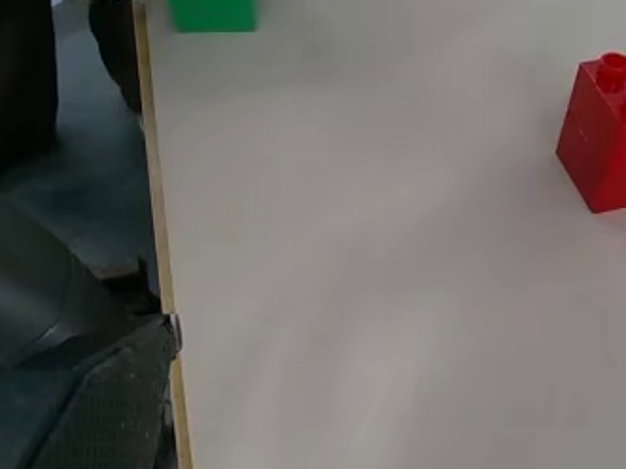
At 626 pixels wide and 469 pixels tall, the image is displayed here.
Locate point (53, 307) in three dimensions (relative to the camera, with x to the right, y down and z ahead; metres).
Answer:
(-0.159, 0.046, 0.485)

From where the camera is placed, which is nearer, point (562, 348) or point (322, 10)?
point (562, 348)

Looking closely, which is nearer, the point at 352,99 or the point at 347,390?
the point at 347,390

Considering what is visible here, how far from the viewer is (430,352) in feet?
0.655

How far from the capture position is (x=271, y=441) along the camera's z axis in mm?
186

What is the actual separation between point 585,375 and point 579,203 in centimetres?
6.4

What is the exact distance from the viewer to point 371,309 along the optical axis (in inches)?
8.30

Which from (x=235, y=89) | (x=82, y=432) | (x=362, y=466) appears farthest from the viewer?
(x=235, y=89)

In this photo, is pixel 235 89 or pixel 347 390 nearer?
pixel 347 390

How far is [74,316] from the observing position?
50.0cm

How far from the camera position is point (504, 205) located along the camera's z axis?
23.4cm

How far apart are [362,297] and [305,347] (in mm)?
22

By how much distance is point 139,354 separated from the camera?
0.090 m

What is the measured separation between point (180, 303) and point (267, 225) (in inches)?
1.45

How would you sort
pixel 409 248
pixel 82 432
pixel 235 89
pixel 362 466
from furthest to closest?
1. pixel 235 89
2. pixel 409 248
3. pixel 362 466
4. pixel 82 432

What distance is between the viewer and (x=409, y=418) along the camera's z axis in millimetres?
187

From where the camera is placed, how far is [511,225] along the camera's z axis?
228mm

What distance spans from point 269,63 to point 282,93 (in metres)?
0.019

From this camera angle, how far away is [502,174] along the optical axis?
243mm

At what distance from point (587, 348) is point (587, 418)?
0.022 m

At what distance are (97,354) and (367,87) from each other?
21.0cm

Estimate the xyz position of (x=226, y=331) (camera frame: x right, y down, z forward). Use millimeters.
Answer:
(-23, 27, 209)

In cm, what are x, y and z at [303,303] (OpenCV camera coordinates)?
(-0.2, 1.9, 21.3)
